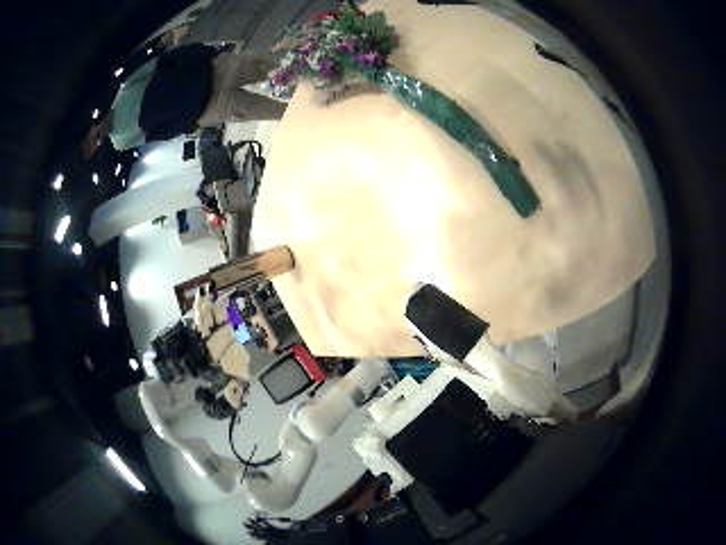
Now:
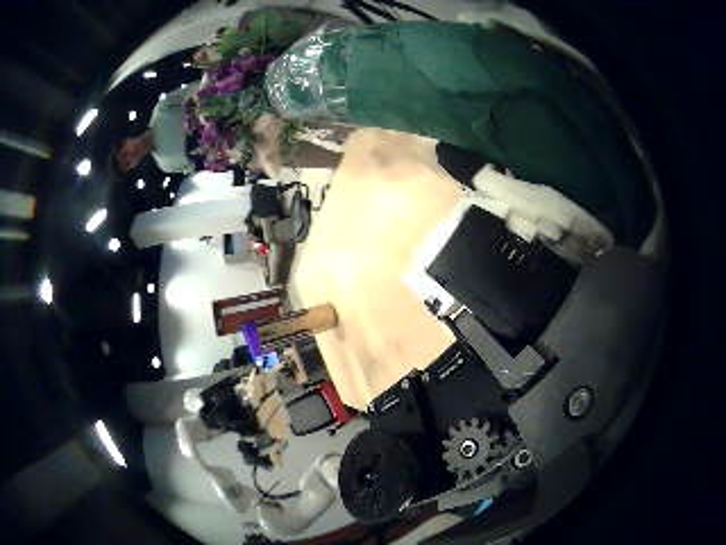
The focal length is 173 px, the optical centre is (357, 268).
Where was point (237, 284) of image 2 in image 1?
[195, 264]
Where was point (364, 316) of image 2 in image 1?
[320, 247]
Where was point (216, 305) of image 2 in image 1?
[178, 289]
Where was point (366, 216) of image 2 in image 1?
[316, 142]
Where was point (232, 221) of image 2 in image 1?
[184, 195]
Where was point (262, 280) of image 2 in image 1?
[220, 255]
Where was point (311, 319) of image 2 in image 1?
[267, 261]
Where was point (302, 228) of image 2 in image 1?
[256, 186]
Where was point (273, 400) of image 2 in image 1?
[226, 334]
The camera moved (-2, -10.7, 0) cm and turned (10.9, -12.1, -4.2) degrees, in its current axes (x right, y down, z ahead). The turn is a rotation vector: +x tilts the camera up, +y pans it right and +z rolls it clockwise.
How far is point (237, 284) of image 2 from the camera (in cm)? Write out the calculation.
Match in image 1: (195, 264)
Lens distortion: too large to triangulate
Depth by eye ≈ 352.9 cm
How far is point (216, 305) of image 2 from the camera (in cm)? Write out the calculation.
Match in image 1: (178, 289)
Lens distortion: too large to triangulate
Depth by eye ≈ 303.6 cm
